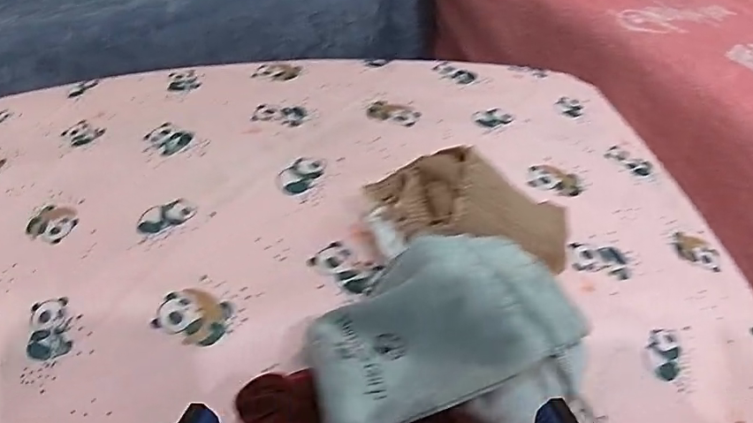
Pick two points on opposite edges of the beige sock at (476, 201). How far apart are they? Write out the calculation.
Physical size: about 9.0 cm
Edges: (381, 180), (566, 222)
Apparent size = sqrt((566 - 381)^2 + (222 - 180)^2) = 190 px
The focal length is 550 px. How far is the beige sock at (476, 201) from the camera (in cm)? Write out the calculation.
Depth = focal length * physical size / apparent size = 550 * 9.0 / 190 = 26.1 cm
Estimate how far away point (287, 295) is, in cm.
24.8
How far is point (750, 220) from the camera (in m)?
0.402
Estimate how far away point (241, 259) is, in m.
0.260
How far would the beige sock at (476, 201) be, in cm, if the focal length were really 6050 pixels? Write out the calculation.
Depth = focal length * physical size / apparent size = 6050 * 9.0 / 190 = 286.6 cm
